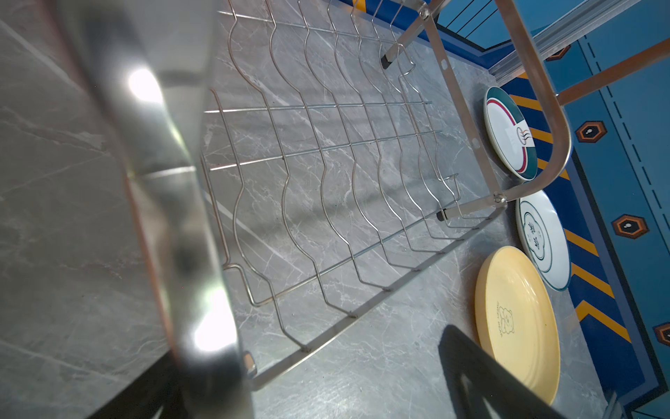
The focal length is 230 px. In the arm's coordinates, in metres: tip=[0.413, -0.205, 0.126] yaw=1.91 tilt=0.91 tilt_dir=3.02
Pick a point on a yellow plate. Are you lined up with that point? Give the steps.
Yellow plate: at (515, 317)
Spot straight below the gripper: (253, 316)
Offset right in the picture ~ 0.411 m
Offset up in the picture ~ -0.022 m
Picture right, in the arm's axes = (cos(yaw), sin(yaw)) = (cos(1.91), sin(1.91)) = (-0.333, 0.943)
Picture up, in the arm's axes = (-sin(yaw), cos(yaw)) = (-0.943, -0.333)
Move = offset right * picture right + offset up * picture up = 0.411 * (-0.333, 0.943) + (-0.022) * (-0.943, -0.333) = (-0.116, 0.395) m
Target = tip + move = (0.413, -0.205) + (-0.116, 0.395) = (0.297, 0.190) m
Length of the move = sqrt((-0.116)**2 + 0.395**2) = 0.412 m
Lined up (within 0.02 m)? 0.412 >= 0.02, so no
